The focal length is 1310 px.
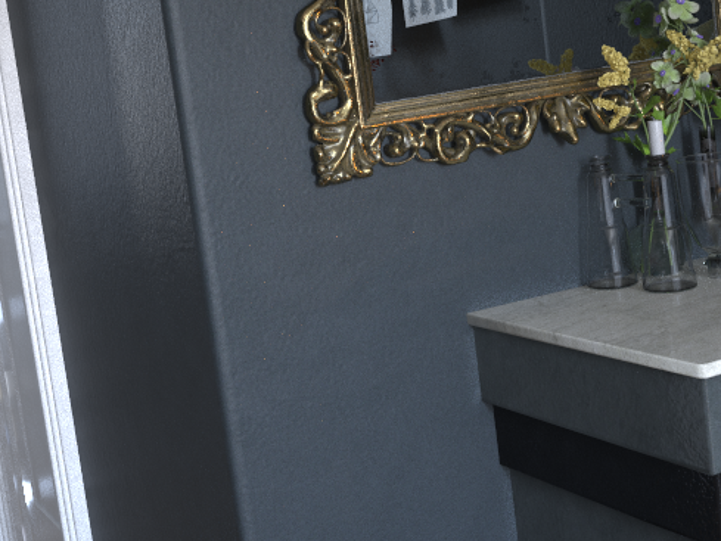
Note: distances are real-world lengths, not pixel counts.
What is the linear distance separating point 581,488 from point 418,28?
0.86 metres

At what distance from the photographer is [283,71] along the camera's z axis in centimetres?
225

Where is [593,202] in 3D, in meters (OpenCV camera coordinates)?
(0.44, -0.13, 2.52)

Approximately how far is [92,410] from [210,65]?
3.88ft

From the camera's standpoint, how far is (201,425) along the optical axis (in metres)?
2.39

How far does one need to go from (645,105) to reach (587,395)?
0.68 meters

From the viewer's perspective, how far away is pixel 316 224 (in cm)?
231

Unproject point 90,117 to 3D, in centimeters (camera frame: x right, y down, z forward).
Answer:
(-55, -32, 264)

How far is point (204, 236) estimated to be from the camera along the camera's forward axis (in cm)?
221

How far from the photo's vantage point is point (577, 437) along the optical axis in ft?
7.56

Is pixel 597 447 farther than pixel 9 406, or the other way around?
pixel 9 406

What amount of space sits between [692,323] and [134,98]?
1.05 metres

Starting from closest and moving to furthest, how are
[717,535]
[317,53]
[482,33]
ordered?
[717,535], [317,53], [482,33]

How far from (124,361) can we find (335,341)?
613 mm

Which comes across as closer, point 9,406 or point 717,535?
point 717,535

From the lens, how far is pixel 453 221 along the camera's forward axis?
8.02ft

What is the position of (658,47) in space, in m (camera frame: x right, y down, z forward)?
(0.58, -0.44, 2.61)

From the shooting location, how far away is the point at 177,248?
232 cm

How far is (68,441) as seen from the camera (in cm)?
327

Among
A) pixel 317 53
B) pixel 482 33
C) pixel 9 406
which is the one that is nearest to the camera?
pixel 317 53

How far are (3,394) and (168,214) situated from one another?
1.97 metres

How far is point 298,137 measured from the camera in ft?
7.48

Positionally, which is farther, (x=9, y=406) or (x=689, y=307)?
(x=9, y=406)
